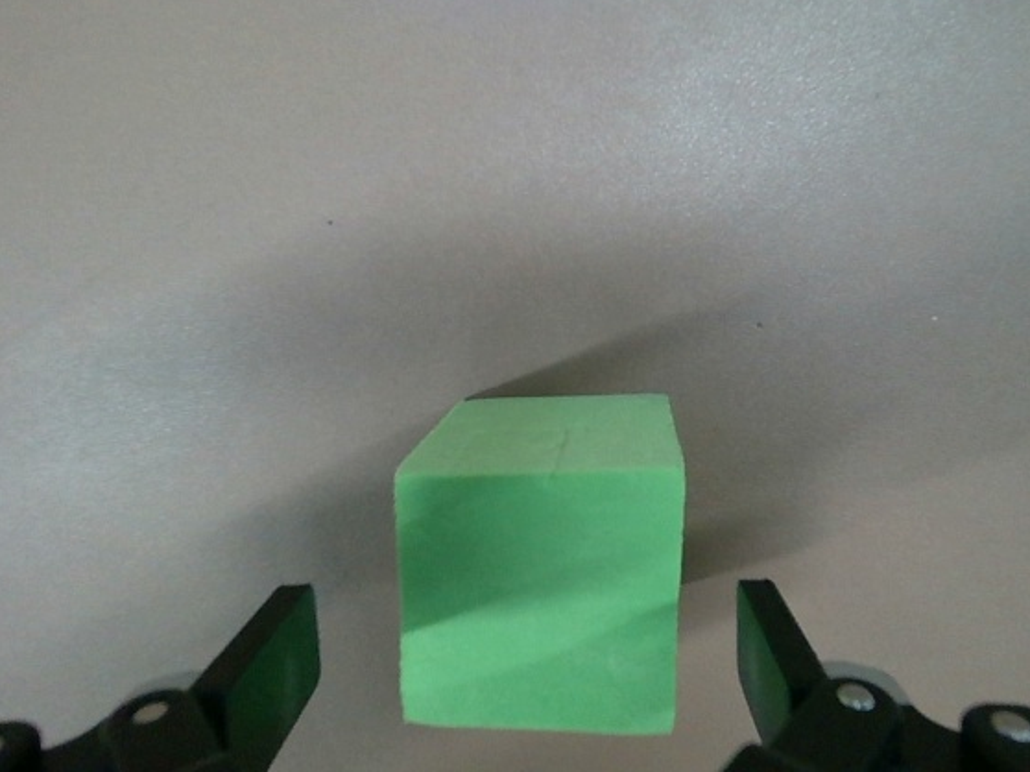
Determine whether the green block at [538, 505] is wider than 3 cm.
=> yes
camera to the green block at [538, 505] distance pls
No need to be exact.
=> 14 cm
